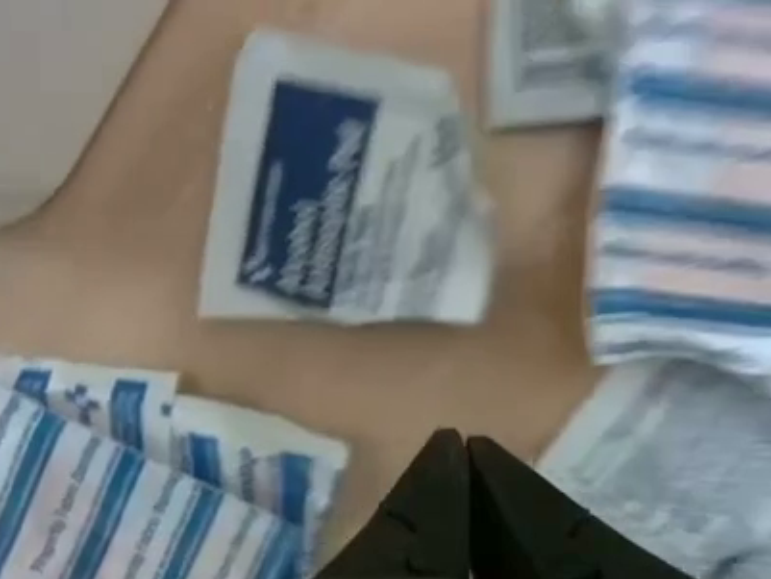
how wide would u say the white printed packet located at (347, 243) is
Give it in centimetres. 4.6
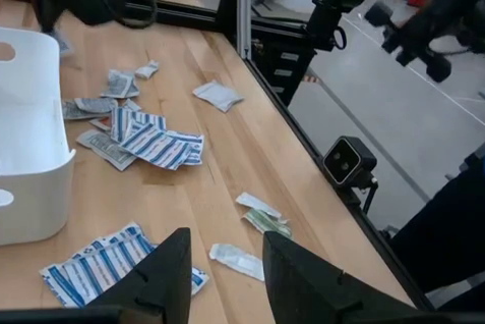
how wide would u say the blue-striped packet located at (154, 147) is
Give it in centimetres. 6.4
